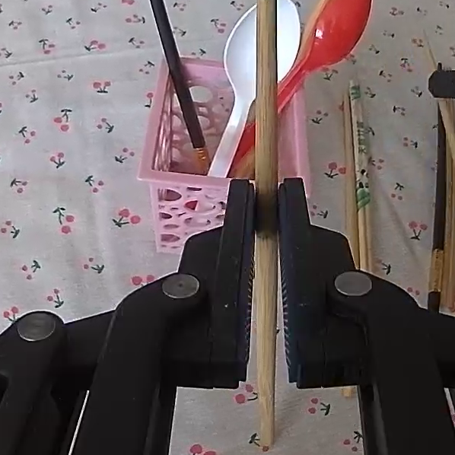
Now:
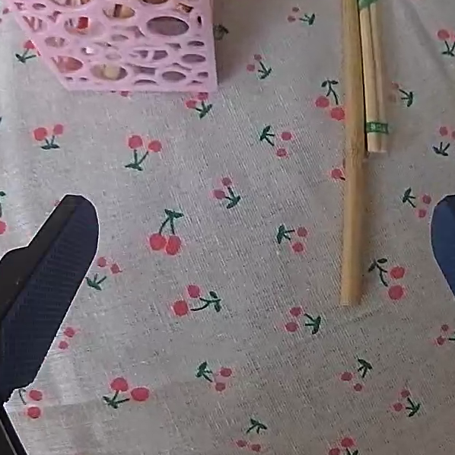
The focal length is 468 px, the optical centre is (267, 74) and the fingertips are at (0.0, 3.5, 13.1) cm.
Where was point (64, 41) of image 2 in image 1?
[176, 227]
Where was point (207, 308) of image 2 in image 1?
[258, 399]
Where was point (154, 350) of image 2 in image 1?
[222, 426]
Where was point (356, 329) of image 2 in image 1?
[354, 412]
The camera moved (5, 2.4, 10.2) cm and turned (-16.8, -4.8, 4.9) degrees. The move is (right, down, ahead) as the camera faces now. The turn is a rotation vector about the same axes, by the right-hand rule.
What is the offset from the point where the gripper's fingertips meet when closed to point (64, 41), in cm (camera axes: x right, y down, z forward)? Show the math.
In image 1: (176, 227)
Lens distortion: significant, but it mostly cancels in the depth
Without the rotation = (176, 227) rotated by (16.8, 4.8, -4.9) degrees = (227, 89)
Shift in x = 227 - 64 = 163 px
Pixels from centre = 227 - 267 = -40 px
Depth = (focal length × move right - pixels from centre × move ahead) / shift = (468 × 5 - (-40) × 10.2) / 163 = (2340 - (-408)) / 163 = 2748 / 163 = 16.9 cm
Right of the camera ≈ -7.9 cm
Down from the camera ≈ -1.3 cm
Offset = (right, down, depth) - fingertips = (-7.9, -1.3, 16.9) - (0.0, 3.5, 13.1) = (-7.9, -4.8, 3.8) cm
If I closed now, would that point be between the fingertips? no
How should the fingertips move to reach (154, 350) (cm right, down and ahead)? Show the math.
In image 1: (222, 426)
Lens distortion: too large to triangulate
Depth ≈ 14.9 cm
Right of the camera ≈ -4.2 cm
Down from the camera ≈ 10.3 cm
Offset = (right, down, depth) - fingertips = (-4.2, 10.3, 14.9) - (0.0, 3.5, 13.1) = (-4.2, 6.8, 1.8) cm
If I closed now, would that point be between the fingertips? no
